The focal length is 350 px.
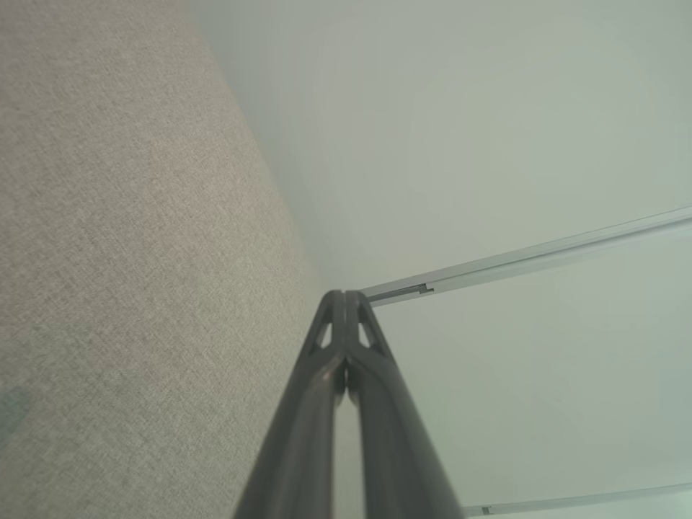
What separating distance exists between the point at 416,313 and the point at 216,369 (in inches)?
25.74

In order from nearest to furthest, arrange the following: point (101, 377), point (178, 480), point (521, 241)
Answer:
point (101, 377) → point (178, 480) → point (521, 241)

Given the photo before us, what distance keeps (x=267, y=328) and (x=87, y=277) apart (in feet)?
0.490

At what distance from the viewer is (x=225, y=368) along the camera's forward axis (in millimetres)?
237

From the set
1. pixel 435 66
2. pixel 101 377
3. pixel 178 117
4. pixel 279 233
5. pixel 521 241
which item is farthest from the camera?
pixel 521 241

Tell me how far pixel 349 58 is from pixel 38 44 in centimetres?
50.2

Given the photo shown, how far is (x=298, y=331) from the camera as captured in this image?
1.127 ft

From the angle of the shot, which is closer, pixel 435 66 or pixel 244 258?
pixel 244 258

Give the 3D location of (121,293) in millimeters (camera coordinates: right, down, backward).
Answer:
(-113, 17, -180)

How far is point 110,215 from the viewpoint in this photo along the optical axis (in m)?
0.184

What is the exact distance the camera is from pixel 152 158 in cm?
22.1

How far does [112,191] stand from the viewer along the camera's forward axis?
18.9cm

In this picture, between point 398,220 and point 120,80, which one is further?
point 398,220

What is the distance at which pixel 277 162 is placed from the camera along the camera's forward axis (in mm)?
722

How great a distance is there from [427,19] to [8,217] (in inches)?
23.78

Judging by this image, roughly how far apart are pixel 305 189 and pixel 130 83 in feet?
1.692

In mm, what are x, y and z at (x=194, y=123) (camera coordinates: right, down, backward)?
(-117, -105, -273)

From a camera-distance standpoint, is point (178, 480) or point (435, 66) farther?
point (435, 66)

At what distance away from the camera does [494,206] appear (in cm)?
66.6

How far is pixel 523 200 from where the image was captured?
652mm

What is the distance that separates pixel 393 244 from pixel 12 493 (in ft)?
2.179

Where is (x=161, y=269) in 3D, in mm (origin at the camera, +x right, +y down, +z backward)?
(-107, 6, -207)

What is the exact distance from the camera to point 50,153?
0.532 feet
